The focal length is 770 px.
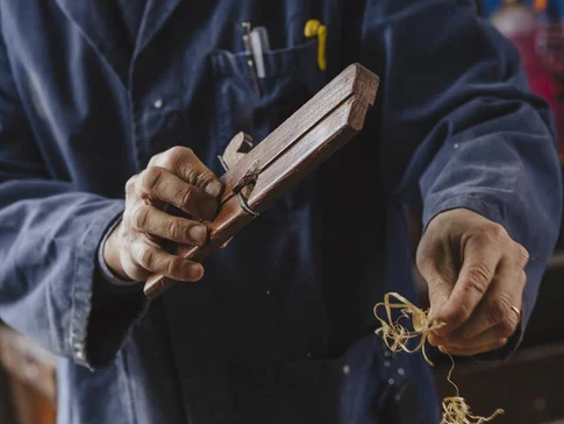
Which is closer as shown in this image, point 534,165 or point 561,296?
point 534,165

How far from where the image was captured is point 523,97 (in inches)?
35.8

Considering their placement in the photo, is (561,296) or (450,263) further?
(561,296)

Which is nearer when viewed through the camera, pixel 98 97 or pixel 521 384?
pixel 98 97

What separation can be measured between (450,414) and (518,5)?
6.28 feet

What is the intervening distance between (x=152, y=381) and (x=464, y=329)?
418mm

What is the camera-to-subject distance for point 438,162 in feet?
2.77

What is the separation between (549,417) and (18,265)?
5.31ft

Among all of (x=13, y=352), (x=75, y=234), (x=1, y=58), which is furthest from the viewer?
(x=13, y=352)

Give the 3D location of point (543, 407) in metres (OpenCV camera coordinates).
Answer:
(0.69, 0.52, 2.05)

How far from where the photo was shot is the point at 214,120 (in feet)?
2.93

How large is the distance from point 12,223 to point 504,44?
0.64 meters

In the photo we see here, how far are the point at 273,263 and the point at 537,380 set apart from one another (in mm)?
1420

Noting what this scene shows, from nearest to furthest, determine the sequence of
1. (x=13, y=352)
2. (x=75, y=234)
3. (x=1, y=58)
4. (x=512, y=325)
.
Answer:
(x=512, y=325) → (x=75, y=234) → (x=1, y=58) → (x=13, y=352)

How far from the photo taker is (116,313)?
0.86 metres

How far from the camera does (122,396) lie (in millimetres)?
945

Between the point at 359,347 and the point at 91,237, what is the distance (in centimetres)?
33

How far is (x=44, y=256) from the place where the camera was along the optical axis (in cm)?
87

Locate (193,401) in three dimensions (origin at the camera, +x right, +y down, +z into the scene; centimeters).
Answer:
(-10, 22, 88)

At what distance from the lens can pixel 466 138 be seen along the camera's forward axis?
85 cm

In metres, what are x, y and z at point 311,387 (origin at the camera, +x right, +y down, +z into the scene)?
(0.03, 0.20, 0.86)

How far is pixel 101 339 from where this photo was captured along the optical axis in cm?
86

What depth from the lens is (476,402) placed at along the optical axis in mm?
1979
